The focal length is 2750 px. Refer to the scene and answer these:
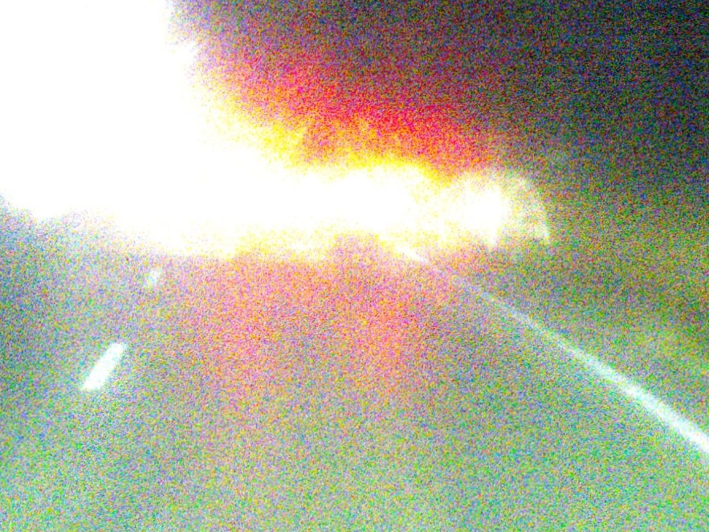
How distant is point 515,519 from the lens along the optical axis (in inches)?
450

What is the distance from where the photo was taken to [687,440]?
1534cm

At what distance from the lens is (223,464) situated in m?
13.9

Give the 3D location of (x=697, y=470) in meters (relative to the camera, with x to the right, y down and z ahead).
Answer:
(1.70, 1.00, 13.65)

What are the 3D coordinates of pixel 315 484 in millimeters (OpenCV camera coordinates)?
(-183, 1008, 12784)

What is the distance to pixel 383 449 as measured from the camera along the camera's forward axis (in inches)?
556

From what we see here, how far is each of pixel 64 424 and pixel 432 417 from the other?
83.4 inches

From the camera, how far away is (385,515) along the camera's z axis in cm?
1185

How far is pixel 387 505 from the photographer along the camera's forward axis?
12.2m

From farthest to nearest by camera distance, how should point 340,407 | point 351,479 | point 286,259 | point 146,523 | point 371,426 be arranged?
point 286,259 → point 340,407 → point 371,426 → point 351,479 → point 146,523

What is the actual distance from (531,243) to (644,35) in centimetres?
2000

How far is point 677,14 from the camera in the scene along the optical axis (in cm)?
5018

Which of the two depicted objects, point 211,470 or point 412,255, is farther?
point 412,255

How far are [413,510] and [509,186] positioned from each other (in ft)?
83.4

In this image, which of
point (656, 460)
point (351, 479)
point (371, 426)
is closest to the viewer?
point (351, 479)

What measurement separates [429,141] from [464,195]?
71cm

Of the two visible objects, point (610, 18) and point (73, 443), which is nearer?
point (73, 443)

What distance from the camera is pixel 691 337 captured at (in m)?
20.4

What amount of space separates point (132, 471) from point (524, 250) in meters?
24.1

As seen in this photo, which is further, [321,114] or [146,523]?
[321,114]

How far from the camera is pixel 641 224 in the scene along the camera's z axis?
35.6 metres

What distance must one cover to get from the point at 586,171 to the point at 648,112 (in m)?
7.67

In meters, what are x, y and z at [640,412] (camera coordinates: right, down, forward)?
(1.74, 0.88, 16.78)
